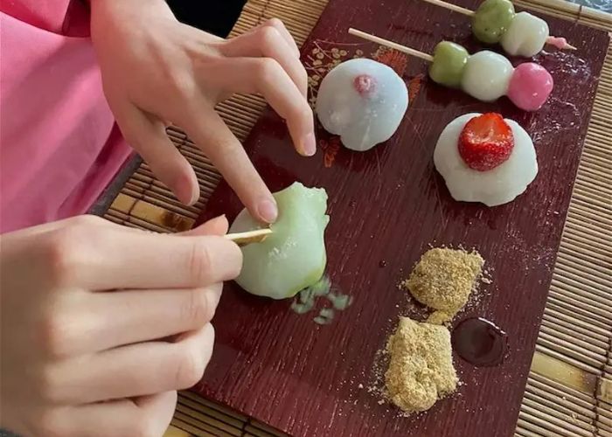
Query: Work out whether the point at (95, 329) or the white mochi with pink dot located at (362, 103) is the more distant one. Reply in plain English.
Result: That's the white mochi with pink dot located at (362, 103).
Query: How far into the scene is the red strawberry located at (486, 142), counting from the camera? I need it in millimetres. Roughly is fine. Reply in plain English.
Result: Roughly 630 millimeters from the viewpoint.
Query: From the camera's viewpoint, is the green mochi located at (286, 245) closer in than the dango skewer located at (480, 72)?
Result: Yes.
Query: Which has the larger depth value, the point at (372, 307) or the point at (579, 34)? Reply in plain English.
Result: Probably the point at (579, 34).
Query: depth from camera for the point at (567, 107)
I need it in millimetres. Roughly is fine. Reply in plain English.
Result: Estimated at 686 millimeters.
